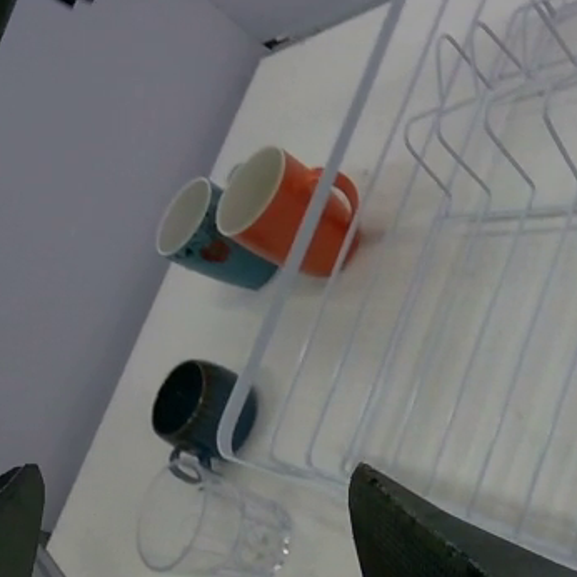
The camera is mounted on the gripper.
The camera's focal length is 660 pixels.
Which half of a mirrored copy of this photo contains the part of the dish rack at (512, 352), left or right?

left

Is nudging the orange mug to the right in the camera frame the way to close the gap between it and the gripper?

no

